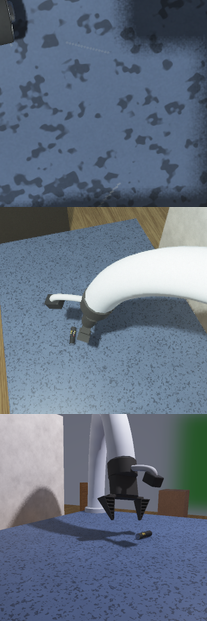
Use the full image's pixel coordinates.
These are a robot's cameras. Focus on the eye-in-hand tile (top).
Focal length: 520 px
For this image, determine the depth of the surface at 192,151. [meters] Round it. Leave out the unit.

0.15

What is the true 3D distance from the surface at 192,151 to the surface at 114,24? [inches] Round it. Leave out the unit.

2

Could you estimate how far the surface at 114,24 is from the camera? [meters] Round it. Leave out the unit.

0.14

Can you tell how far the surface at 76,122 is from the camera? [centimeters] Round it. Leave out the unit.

14

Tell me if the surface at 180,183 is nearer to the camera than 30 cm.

Yes

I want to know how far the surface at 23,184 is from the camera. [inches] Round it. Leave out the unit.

6

